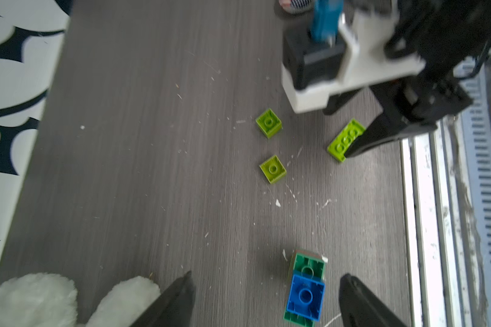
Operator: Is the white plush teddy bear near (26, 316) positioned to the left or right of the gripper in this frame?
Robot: left
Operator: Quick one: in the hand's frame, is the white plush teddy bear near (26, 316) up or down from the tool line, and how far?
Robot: down: 14.6 centimeters
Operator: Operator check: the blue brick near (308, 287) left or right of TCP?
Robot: right
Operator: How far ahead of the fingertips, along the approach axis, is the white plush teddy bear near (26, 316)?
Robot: about 7.3 centimeters
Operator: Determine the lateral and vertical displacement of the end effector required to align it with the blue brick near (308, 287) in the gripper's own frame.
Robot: right: 4.6 centimeters and down: 9.6 centimeters
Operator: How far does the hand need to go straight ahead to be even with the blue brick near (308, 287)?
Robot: about 7.0 centimeters
